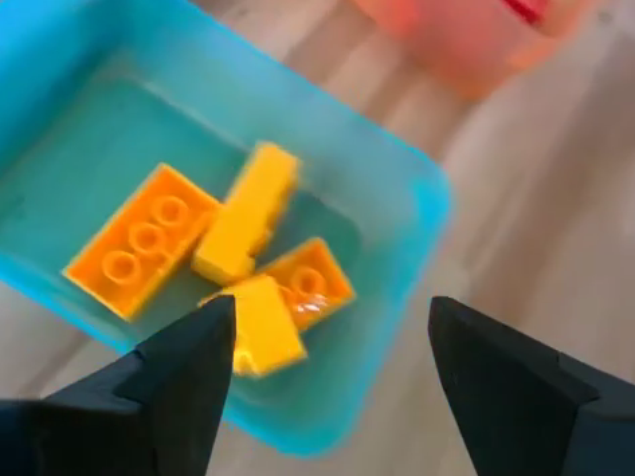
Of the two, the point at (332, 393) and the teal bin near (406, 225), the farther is the teal bin near (406, 225).
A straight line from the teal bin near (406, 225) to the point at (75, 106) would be 6.9 inches long.
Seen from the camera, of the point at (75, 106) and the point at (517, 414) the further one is the point at (75, 106).
